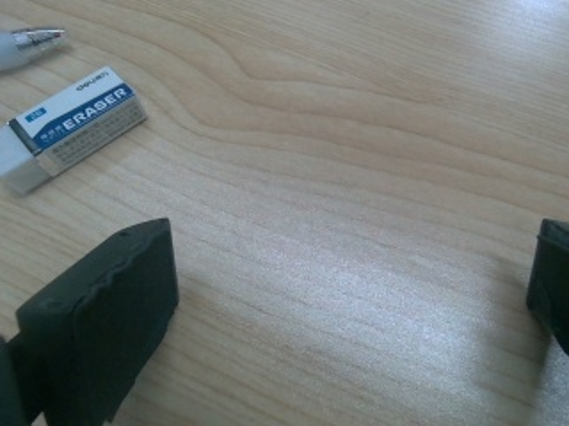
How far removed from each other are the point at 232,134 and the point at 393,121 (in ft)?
0.172

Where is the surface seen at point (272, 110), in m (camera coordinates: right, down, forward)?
(-0.004, -0.034, 0.129)

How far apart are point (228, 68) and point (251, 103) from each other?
0.019 meters

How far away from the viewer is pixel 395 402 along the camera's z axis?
0.286ft

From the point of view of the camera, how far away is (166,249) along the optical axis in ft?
0.272

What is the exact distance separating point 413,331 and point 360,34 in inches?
4.27

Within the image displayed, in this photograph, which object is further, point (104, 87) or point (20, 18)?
point (20, 18)

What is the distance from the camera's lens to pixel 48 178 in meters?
0.122

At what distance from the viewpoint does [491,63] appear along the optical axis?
0.131m

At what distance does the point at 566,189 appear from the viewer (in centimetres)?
10.7

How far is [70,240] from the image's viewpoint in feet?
0.371

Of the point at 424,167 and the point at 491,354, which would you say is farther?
the point at 424,167

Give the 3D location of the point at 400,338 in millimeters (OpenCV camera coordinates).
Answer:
(29, 31, 94)

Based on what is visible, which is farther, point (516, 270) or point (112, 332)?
point (516, 270)

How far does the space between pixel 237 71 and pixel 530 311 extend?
118 millimetres

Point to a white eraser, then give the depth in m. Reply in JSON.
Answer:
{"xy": [61, 125], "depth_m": 0.118}

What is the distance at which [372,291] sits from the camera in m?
0.099

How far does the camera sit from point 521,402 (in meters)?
0.085
